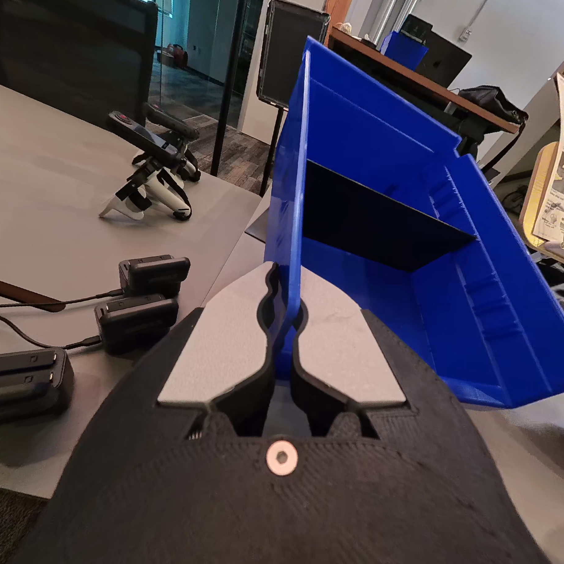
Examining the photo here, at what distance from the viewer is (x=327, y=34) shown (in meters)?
2.131

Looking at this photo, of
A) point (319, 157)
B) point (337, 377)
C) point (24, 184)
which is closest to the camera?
point (337, 377)

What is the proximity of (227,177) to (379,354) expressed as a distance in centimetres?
269.3

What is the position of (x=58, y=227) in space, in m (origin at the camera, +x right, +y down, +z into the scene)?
(-0.373, -0.089, 0.420)

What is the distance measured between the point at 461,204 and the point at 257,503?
0.318 meters

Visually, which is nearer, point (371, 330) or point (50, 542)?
point (50, 542)

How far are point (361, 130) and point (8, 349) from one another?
46.0 centimetres

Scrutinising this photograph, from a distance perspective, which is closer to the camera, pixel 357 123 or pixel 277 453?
pixel 277 453

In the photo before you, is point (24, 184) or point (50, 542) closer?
point (50, 542)

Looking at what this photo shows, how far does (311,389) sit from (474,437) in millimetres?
38

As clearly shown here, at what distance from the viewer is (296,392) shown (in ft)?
0.243

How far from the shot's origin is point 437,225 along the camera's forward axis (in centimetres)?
23.0

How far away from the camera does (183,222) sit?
554 mm

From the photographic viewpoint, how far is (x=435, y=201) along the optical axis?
29.1 centimetres

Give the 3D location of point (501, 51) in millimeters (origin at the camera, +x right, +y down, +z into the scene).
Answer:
(2950, -3080, 3356)

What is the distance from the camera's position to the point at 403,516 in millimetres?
41

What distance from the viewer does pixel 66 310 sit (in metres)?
0.325

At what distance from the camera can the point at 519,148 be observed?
188.02 inches

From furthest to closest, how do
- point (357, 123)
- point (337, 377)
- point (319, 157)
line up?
1. point (319, 157)
2. point (357, 123)
3. point (337, 377)

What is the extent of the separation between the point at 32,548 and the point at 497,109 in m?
2.142

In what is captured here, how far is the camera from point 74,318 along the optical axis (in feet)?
1.056

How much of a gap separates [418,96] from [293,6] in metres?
0.979

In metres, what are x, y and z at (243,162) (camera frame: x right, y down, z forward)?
(-0.458, -1.420, 2.989)
